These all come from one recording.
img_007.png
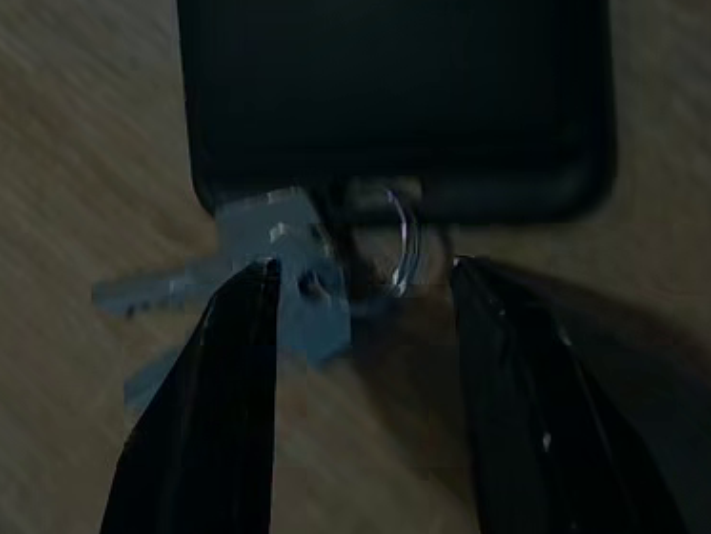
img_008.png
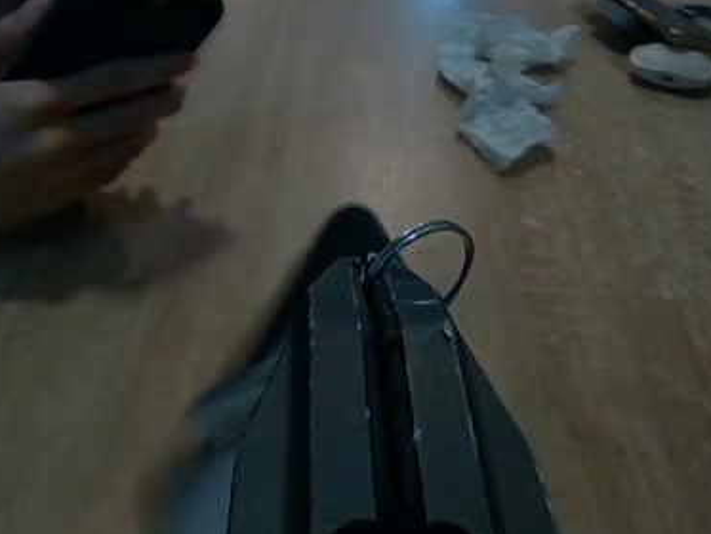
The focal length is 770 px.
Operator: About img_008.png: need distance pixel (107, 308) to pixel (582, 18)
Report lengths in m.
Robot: 0.480
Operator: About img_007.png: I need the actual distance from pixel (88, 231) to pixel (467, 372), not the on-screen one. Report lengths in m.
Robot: 0.076
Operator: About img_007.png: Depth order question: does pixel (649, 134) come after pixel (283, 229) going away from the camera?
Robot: No
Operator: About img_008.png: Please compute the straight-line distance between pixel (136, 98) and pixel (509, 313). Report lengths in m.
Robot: 0.210
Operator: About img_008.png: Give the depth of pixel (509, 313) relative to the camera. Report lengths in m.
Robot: 0.376
